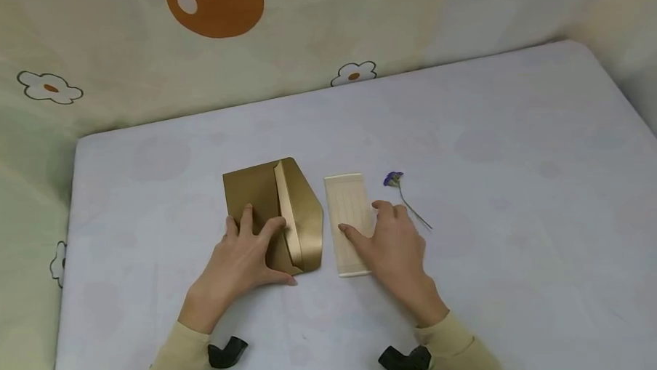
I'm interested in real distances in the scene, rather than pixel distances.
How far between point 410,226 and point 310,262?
0.168m

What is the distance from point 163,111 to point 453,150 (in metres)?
0.549

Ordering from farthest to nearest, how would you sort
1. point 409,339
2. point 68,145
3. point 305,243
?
point 68,145 → point 305,243 → point 409,339

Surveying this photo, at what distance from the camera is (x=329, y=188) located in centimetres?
57.5

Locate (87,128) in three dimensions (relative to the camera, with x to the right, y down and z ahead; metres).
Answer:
(-0.492, -0.129, 0.650)

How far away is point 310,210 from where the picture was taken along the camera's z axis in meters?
0.552

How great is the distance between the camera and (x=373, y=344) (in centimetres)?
47.6

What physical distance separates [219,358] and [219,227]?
22.4 centimetres

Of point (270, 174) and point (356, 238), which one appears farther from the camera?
point (270, 174)

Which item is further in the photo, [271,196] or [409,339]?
[271,196]

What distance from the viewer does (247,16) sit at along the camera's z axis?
49.2 cm

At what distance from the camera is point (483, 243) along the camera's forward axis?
0.518 m

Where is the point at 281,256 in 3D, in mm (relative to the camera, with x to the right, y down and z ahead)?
(-73, 121, 511)

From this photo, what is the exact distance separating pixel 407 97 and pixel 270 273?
0.433 meters

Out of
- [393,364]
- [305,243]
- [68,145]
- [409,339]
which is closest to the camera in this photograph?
[393,364]

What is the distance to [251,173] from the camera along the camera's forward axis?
586mm

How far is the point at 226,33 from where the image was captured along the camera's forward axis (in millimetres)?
509

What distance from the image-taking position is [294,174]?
0.574 m

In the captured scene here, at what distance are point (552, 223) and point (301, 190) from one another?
0.381 metres

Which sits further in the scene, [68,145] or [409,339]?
[68,145]

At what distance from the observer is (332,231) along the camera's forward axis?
0.545 meters

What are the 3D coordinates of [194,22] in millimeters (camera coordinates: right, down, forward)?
(-196, -263, 484)

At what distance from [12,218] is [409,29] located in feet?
2.295
